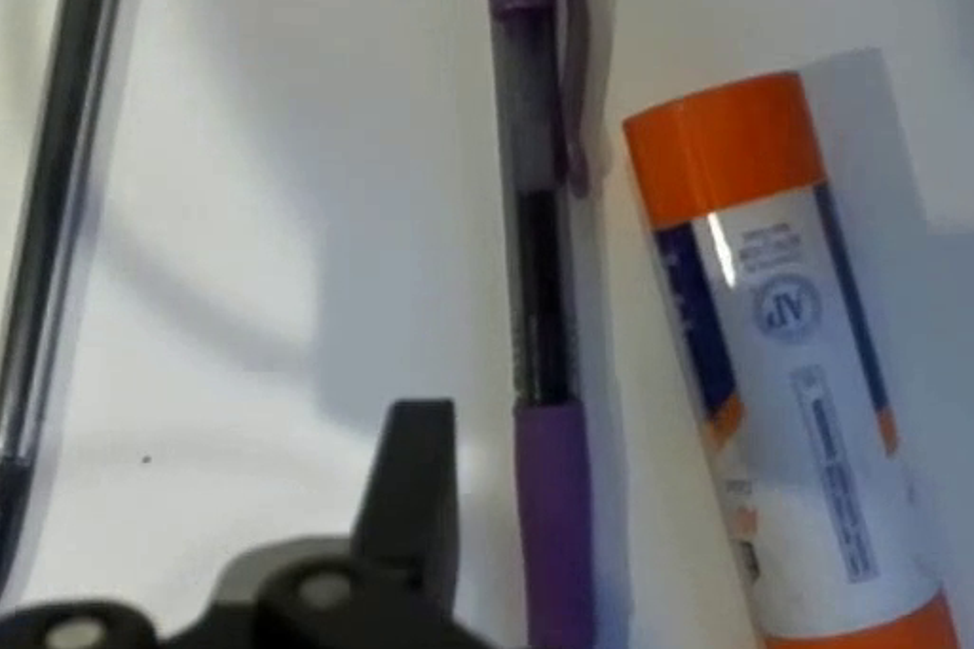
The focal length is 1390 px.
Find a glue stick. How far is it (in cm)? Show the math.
Position in the image: (785, 378)
Opposite edges: (710, 457), (889, 407)
Size in the image = √((889 − 710)² + (457 − 407)²) = 186 px
Physical size ≈ 2.6 cm
Depth = focal length × physical size ÷ size in the image = 1390 × 2.6 ÷ 186 = 19.4 cm
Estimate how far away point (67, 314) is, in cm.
23.3
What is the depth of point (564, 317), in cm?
22.0
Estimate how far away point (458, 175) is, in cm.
23.0
